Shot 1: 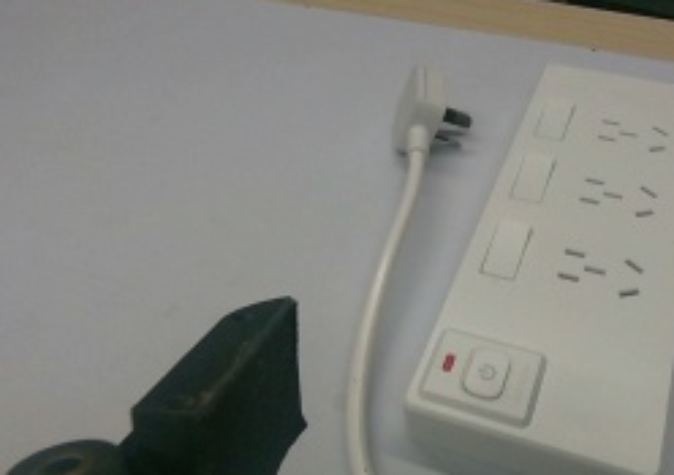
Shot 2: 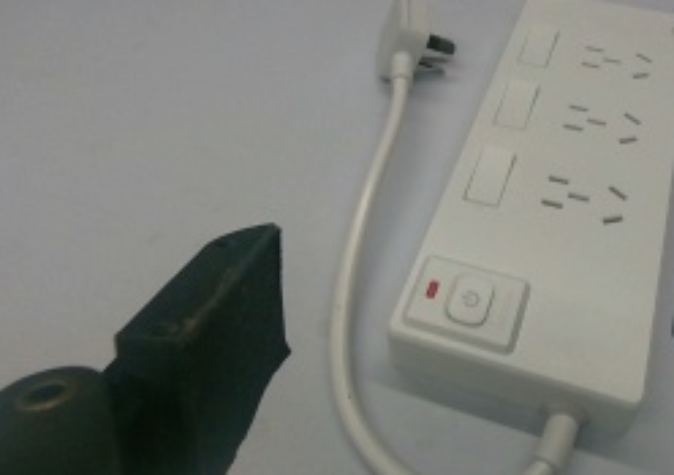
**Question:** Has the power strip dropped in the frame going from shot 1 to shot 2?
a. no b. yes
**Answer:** a.

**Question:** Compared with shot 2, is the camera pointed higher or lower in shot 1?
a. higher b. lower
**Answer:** a.

